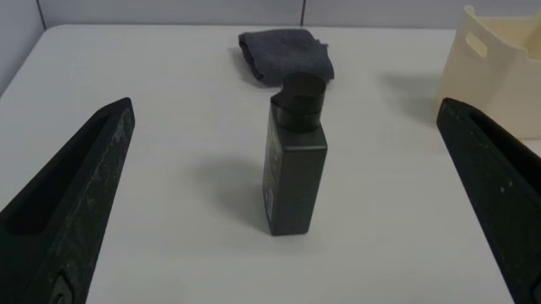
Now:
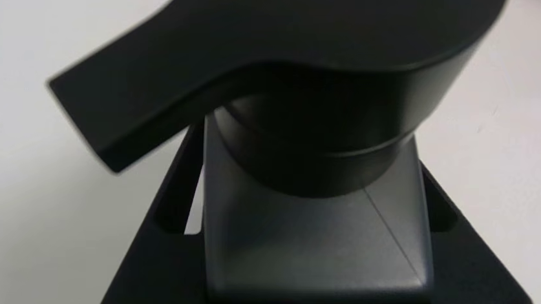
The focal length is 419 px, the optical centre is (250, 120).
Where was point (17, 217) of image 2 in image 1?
[144, 164]
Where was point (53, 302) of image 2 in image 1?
[159, 196]
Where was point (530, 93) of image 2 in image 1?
[397, 152]
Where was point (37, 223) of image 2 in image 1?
[153, 168]
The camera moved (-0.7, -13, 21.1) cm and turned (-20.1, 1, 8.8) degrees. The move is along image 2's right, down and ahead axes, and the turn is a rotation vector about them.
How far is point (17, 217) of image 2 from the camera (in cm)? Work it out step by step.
Match in image 1: (144, 164)
Lens distortion: small
With the camera's turn undone = (144, 164) rotated by (20.1, -1, -8.8) degrees = (131, 32)
Parallax in y = 32 - 217 = -185 px
Pixels from centre = 32 - 120 = -88 px
Depth = (focal length * move down - pixels from centre * move ahead) / parallax = (419 * (-13) - (-88) * 21.1) / (-185) = (-5447 - (-1856.8)) / (-185) = -3590.2 / (-185) = 19.4 cm
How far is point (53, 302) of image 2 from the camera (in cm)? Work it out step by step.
Match in image 1: (159, 196)
Lens distortion: small
With the camera's turn undone = (159, 196) rotated by (20.1, -1, -8.8) degrees = (153, 62)
Parallax in y = 62 - 302 = -240 px
Pixels from centre = 62 - 120 = -58 px
Depth = (focal length * move down - pixels from centre * move ahead) / parallax = (419 * (-13) - (-58) * 21.1) / (-240) = (-5447 - (-1223.8)) / (-240) = -4223.2 / (-240) = 17.6 cm
